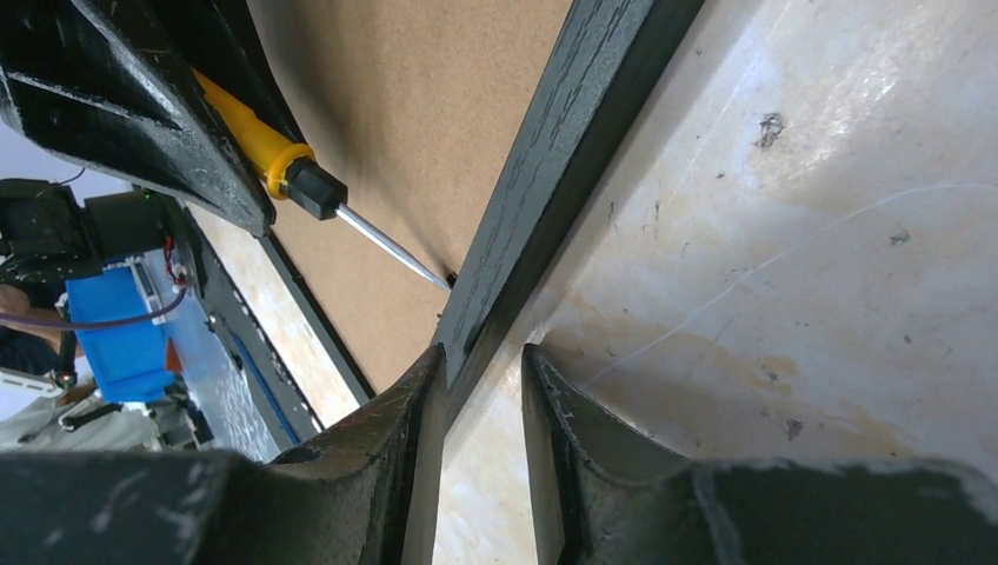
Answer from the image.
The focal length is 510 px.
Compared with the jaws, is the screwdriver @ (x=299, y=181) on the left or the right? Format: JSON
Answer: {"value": "left"}
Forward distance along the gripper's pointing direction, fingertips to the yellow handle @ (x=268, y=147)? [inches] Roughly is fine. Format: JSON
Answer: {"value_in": 2}
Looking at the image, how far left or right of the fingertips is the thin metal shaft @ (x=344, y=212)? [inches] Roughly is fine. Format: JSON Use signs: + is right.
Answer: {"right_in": -2}
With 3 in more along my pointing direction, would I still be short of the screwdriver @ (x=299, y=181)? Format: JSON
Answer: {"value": false}
